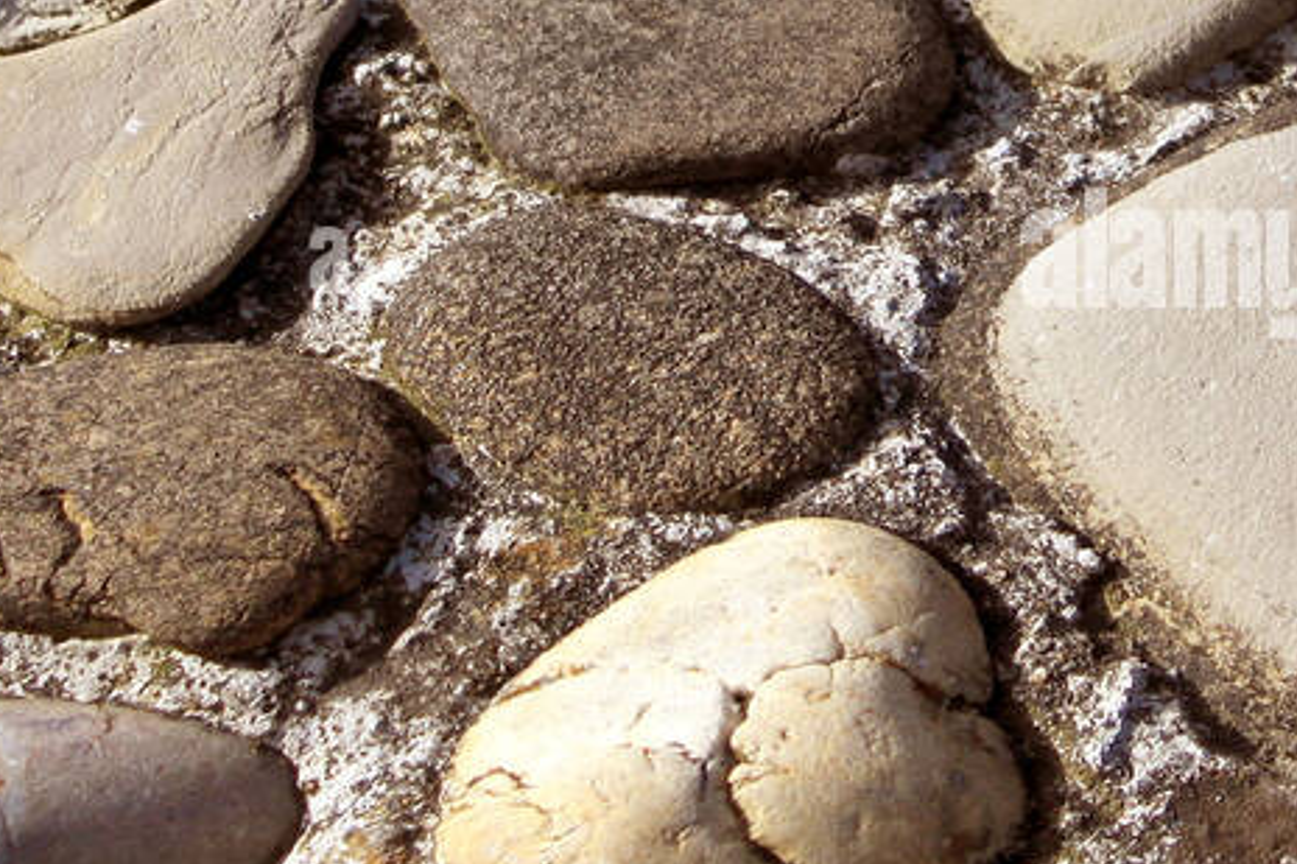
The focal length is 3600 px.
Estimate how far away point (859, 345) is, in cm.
57.8
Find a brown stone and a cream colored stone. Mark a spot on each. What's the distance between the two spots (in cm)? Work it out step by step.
Brown stone: at (141, 499), depth ≈ 54.6 cm
Cream colored stone: at (736, 759), depth ≈ 50.2 cm
Offset across the image ≈ 10.2 cm
Depth offset = 54.6 - 50.2 = 4.4 cm
Distance = √(offset across the image² + depth offset²) = √(10.2² + 4.4²) = 11.1 cm
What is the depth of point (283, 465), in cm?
55.2
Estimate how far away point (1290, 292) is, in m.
0.579
